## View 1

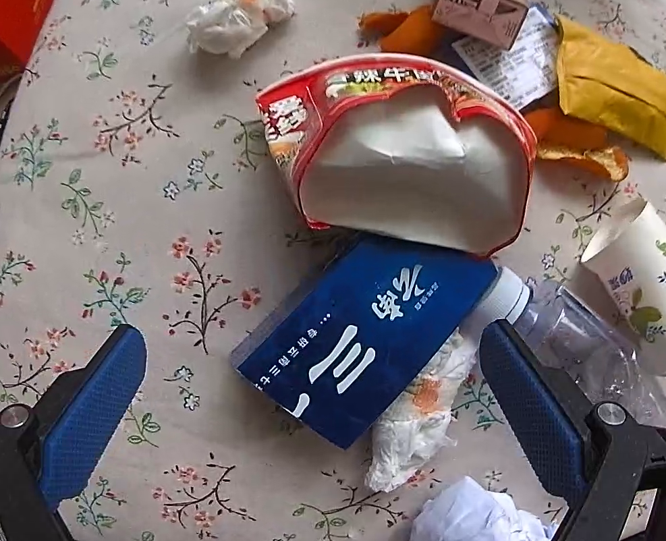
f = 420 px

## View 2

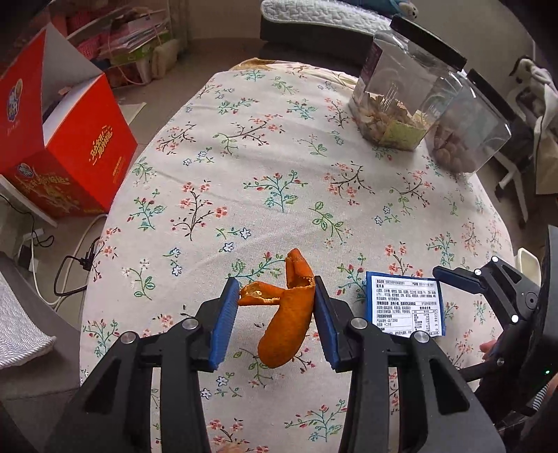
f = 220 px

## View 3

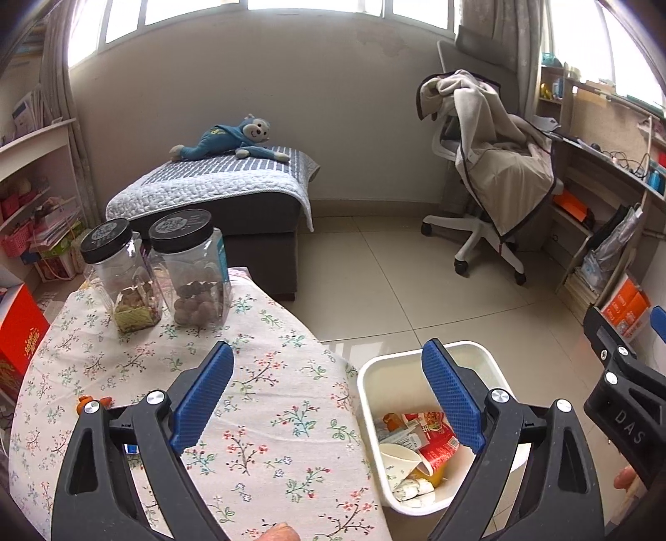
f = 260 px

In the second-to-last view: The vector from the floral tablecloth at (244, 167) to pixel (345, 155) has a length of 112 millimetres.
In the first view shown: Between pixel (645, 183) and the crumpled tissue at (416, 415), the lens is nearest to the crumpled tissue at (416, 415).
